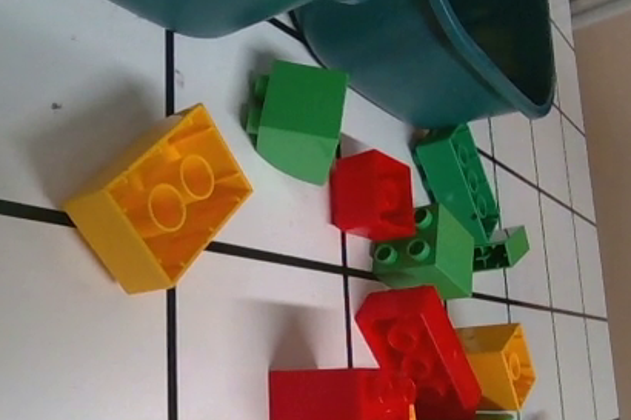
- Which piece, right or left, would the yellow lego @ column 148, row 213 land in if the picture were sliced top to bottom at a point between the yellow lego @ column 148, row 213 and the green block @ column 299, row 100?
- left
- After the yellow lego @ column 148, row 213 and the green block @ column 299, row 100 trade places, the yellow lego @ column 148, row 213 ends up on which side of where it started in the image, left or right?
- right
